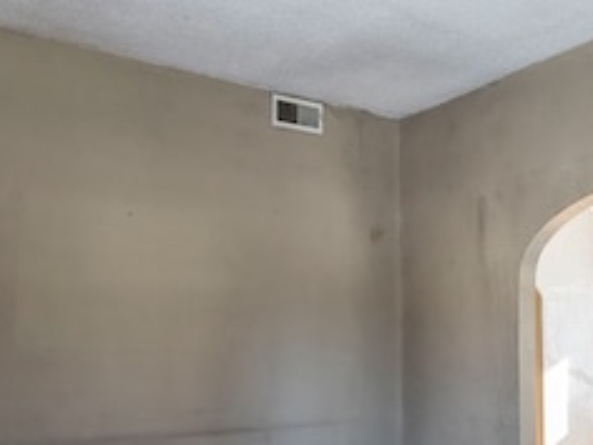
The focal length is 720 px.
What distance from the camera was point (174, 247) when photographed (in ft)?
14.8

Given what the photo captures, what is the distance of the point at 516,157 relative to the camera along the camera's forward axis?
4.33m

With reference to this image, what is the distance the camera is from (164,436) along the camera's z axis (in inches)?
169

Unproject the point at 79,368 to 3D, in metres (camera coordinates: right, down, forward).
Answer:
(-1.16, 0.83, 4.15)

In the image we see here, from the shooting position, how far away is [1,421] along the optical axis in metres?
3.93

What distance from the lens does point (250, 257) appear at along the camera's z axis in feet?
15.5

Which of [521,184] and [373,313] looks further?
[373,313]

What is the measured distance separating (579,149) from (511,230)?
2.13ft

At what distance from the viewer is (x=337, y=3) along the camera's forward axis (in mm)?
3703

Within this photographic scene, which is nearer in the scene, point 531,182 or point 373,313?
point 531,182

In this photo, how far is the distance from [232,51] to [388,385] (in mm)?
2416

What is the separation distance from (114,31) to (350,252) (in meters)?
1.97

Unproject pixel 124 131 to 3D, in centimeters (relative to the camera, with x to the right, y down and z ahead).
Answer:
(-94, -48, 451)

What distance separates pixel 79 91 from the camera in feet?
14.5

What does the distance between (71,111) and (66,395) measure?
1567 mm

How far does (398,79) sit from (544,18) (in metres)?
1.11

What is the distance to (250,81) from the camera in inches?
191

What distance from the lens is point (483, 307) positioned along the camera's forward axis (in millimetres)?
4415

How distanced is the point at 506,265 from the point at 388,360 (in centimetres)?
124

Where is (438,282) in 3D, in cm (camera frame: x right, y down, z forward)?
(99, 42, 483)
